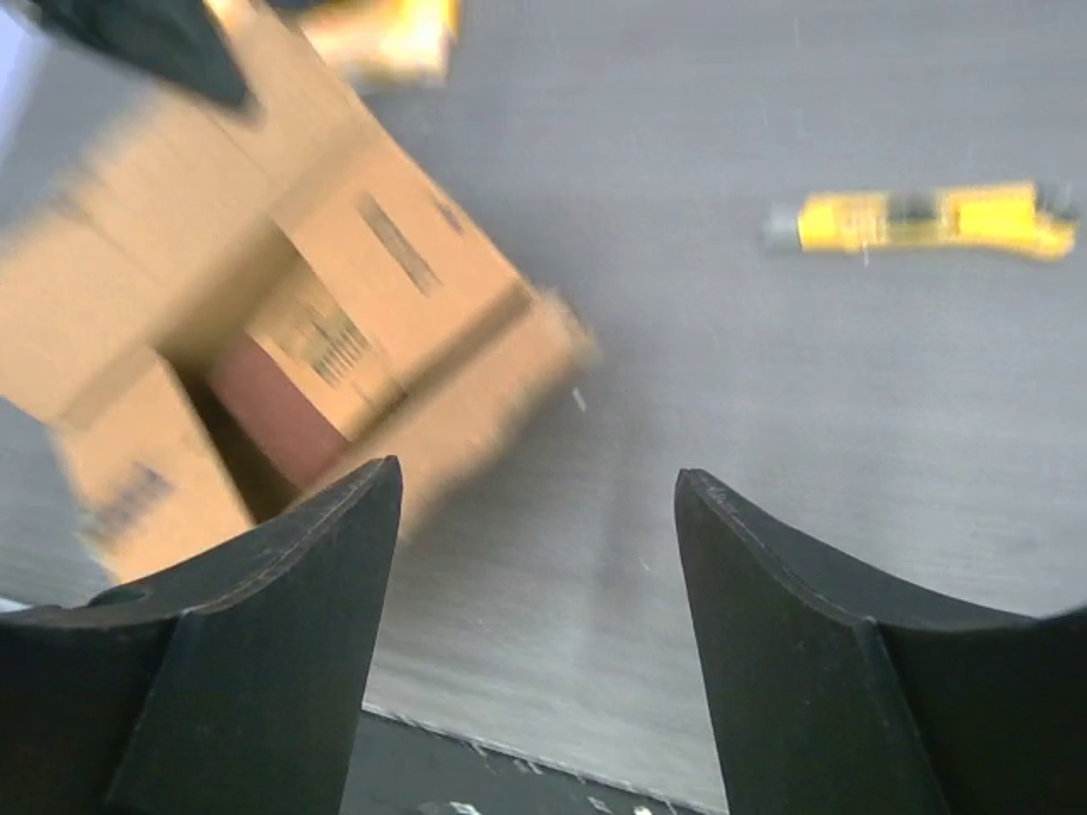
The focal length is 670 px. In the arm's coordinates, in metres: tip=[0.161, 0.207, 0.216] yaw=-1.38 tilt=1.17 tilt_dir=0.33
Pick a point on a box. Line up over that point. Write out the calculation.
Box: at (206, 221)
Where the gripper would land: (660, 548)
Error right in the image ≈ -0.206 m
Error up in the image ≈ 0.156 m
Image right, in the arm's axes = (cos(yaw), sin(yaw)) = (cos(-1.38), sin(-1.38)) = (0.190, -0.982)
Image up, in the arm's axes = (-sin(yaw), cos(yaw)) = (0.982, 0.190)
Move = error right × image right + error up × image up = -0.206 × (0.190, -0.982) + 0.156 × (0.982, 0.190) = (0.114, 0.232) m
Goal = tip + move = (0.161, 0.207) + (0.114, 0.232) = (0.275, 0.439) m
Distance to move = √(0.114² + 0.232²) = 0.258 m
Lined up before the move (within 0.02 m)? 0.258 ≥ 0.02, so no
